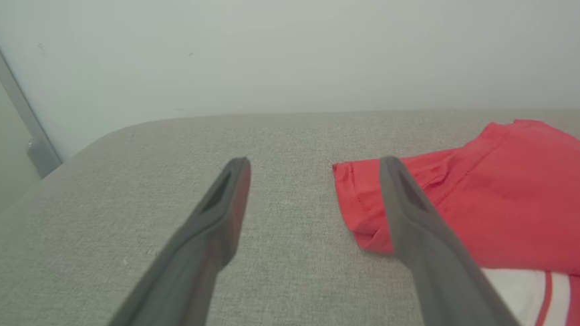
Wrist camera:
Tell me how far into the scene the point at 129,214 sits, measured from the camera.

12 inches

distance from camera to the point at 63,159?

33 inches

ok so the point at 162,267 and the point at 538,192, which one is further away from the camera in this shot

The point at 538,192

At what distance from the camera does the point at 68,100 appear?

28 inches

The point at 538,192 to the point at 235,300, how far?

8 inches

